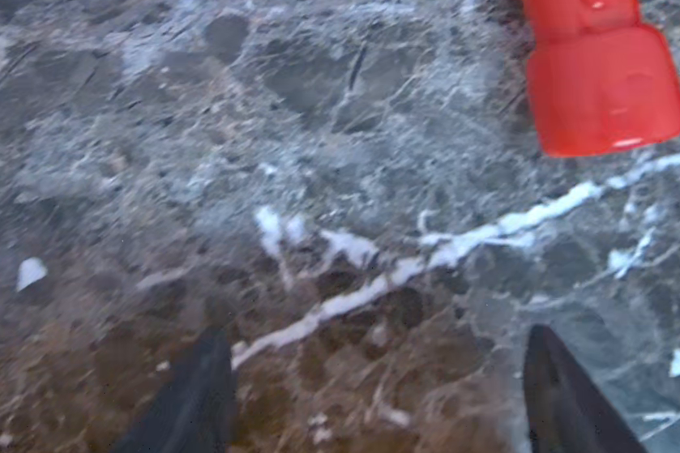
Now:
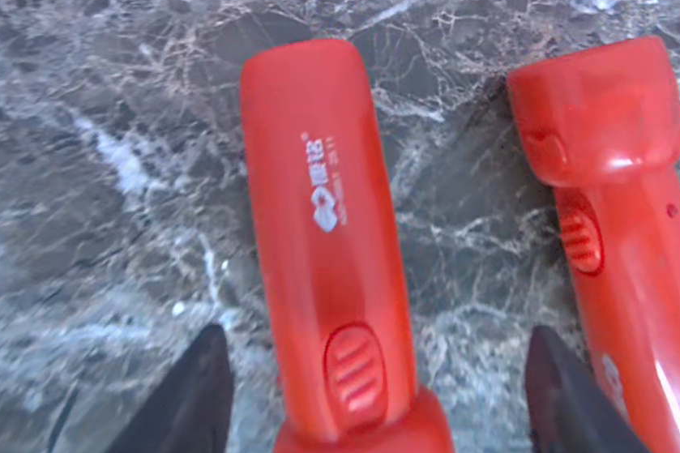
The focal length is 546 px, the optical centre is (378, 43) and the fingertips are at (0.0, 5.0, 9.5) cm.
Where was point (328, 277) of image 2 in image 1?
out of view
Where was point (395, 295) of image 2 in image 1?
out of view
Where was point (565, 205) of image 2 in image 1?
out of view
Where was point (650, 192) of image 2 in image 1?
out of view
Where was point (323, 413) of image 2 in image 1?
[571, 15]
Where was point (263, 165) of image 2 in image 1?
out of view
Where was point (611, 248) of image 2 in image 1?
out of view
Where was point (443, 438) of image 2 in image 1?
[662, 46]
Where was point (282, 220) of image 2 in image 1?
out of view
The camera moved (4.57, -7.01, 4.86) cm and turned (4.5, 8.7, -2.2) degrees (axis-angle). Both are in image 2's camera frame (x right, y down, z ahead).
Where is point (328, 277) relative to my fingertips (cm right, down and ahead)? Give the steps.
In image 1: out of view, so can't triangulate
Depth by eye ~ 12.4 cm
Right of the camera ~ -1.1 cm
Down from the camera ~ 5.0 cm
Offset = (right, down, depth) - fingertips = (-1.1, 5.0, 12.4) - (0.0, 5.0, 9.5) = (-1.1, 0.0, 2.9) cm
Between the fingers? no
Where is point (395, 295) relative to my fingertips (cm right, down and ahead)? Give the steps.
In image 1: out of view, so can't triangulate
Depth by eye ~ 13.2 cm
Right of the camera ~ 0.4 cm
Down from the camera ~ 5.7 cm
Offset = (right, down, depth) - fingertips = (0.4, 5.7, 13.2) - (0.0, 5.0, 9.5) = (0.4, 0.7, 3.7) cm
Between the fingers? no
